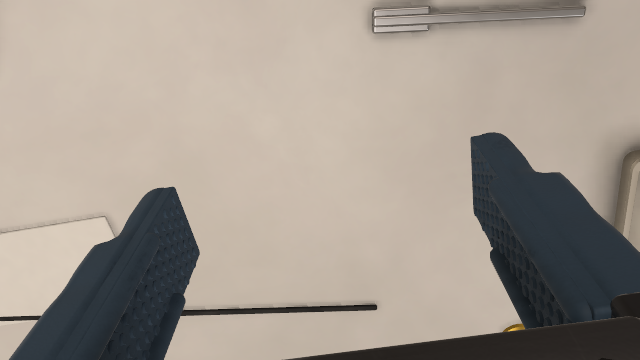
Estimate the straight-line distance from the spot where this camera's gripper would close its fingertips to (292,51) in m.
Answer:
0.292

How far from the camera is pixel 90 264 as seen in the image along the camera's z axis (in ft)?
0.384

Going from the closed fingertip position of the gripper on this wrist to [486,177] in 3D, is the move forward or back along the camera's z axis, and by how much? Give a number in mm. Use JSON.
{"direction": "back", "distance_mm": 25}

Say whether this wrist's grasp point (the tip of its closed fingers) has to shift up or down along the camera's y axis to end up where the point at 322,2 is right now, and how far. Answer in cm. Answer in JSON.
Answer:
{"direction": "up", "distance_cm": 15.8}

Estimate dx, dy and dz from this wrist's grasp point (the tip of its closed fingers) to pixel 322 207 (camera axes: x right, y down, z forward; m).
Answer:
(0.001, 0.023, 0.342)

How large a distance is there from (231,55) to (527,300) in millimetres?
364

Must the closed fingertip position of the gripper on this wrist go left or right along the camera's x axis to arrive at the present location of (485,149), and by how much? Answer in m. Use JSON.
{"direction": "right", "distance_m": 0.046}

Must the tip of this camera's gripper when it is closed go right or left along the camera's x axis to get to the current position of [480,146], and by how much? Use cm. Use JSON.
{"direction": "right", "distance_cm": 4.5}

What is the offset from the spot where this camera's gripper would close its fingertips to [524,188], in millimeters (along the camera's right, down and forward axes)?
(47, -4, -43)

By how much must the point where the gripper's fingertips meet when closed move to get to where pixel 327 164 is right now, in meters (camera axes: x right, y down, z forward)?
(0.006, -0.022, 0.317)

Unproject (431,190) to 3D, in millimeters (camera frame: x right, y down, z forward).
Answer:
(117, 11, 484)

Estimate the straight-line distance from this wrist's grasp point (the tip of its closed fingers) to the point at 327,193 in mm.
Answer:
334

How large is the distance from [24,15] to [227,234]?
0.279 meters

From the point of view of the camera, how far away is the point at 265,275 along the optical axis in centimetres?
54.0

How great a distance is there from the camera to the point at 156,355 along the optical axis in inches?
4.65

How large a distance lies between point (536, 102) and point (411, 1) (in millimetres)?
155

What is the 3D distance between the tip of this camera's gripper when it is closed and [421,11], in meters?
0.294

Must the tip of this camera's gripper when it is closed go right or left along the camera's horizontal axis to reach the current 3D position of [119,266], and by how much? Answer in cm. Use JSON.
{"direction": "left", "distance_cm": 5.2}

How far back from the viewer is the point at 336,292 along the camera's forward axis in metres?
0.551

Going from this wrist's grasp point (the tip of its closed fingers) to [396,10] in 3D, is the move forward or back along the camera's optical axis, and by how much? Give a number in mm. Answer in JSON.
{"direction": "forward", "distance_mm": 238}
